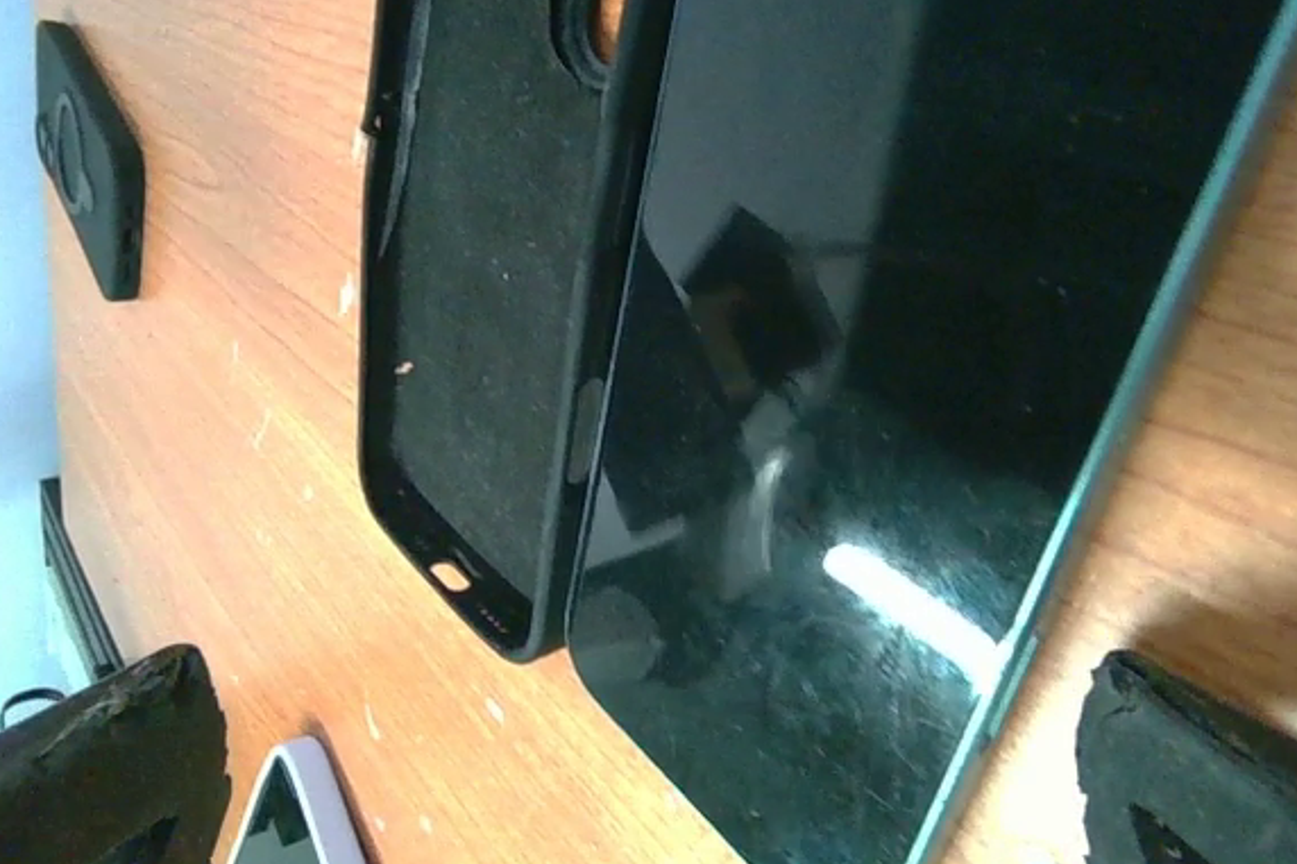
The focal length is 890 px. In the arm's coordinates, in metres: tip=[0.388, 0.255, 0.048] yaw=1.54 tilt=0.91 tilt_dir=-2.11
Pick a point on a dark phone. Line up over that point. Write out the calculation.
Dark phone: at (89, 153)
Where the gripper would land: (814, 619)
Gap right in the image ~ -0.376 m
Gap up in the image ~ 0.108 m
Image right, in the arm's axes = (cos(yaw), sin(yaw)) = (cos(1.54), sin(1.54)) = (0.031, 1.000)
Image up, in the arm's axes = (-sin(yaw), cos(yaw)) = (-1.000, 0.031)
Move = gap right * image right + gap up * image up = -0.376 * (0.031, 1.000) + 0.108 * (-1.000, 0.031) = (-0.120, -0.373) m
Target = tip + move = (0.388, 0.255) + (-0.120, -0.373) = (0.268, -0.118) m
Length of the move = sqrt((-0.120)**2 + (-0.373)**2) = 0.392 m
Already lined up (within 0.02 m)? 0.392 >= 0.02, so no
